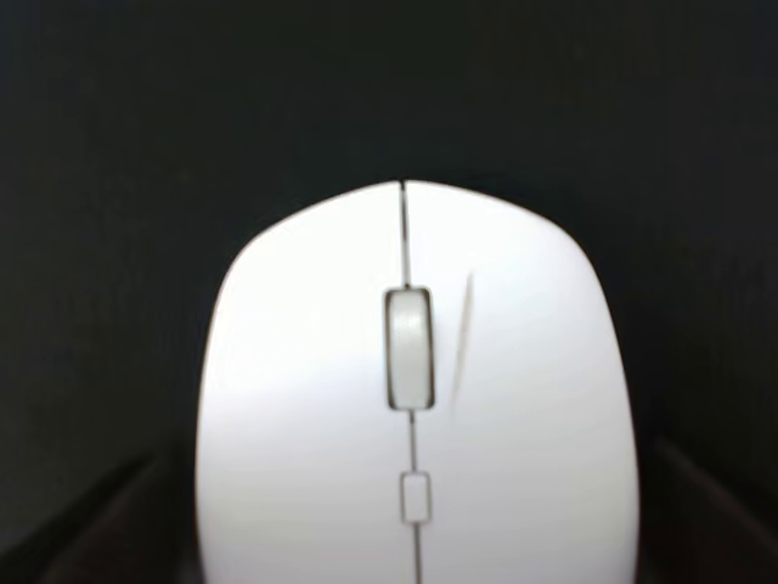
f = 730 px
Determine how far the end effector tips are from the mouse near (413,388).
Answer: roughly 1.2 inches
